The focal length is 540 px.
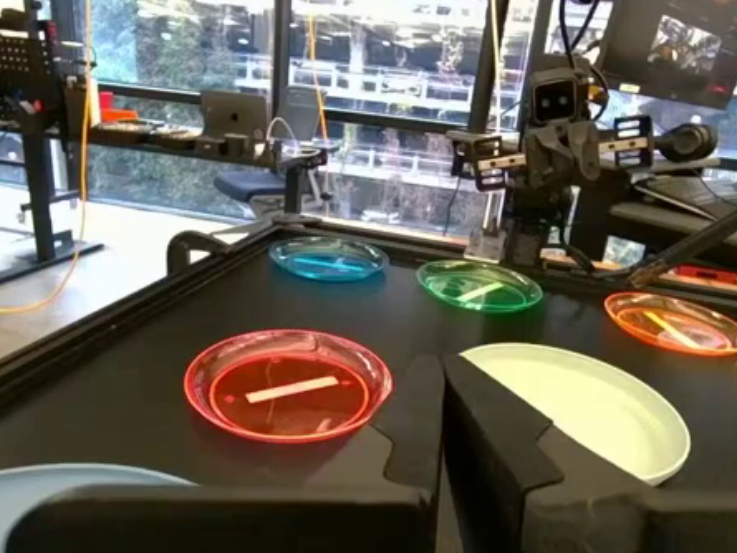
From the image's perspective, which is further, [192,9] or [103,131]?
[192,9]

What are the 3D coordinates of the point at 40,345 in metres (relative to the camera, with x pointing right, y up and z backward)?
(-0.261, -0.055, -0.433)

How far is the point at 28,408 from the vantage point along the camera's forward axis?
375 mm

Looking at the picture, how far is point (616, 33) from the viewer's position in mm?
946

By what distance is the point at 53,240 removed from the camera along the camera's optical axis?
288.4cm

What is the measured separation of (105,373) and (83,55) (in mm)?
2307

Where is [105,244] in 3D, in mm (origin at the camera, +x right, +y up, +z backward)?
(-1502, 184, -3111)

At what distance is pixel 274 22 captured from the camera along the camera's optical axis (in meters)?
3.20

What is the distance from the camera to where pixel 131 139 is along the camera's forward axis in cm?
216.3

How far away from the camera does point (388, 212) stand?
338.2cm

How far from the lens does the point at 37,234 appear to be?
9.047ft

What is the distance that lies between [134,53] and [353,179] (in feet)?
5.20

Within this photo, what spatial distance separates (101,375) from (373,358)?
21.6 centimetres

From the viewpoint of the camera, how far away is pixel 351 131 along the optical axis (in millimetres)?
3291

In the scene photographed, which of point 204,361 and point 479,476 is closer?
point 479,476

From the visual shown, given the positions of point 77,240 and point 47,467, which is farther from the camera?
point 77,240

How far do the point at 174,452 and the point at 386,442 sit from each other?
321 mm
